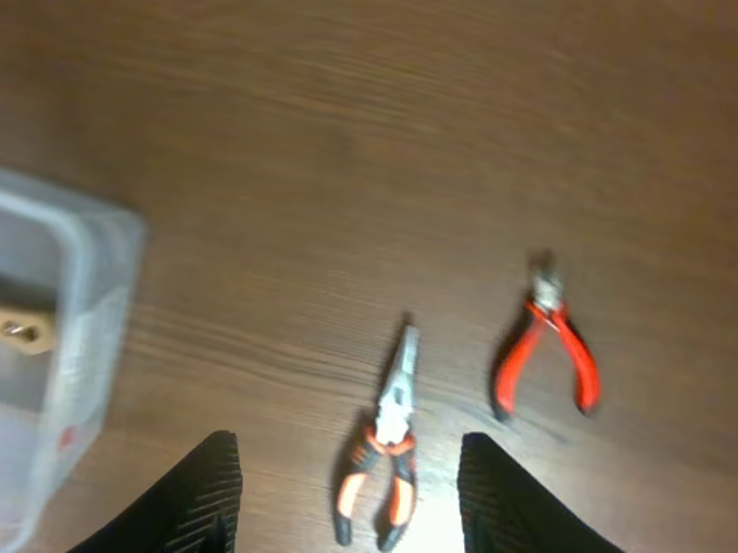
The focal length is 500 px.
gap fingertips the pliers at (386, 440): 25 centimetres
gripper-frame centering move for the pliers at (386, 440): 3 centimetres right / 17 centimetres down
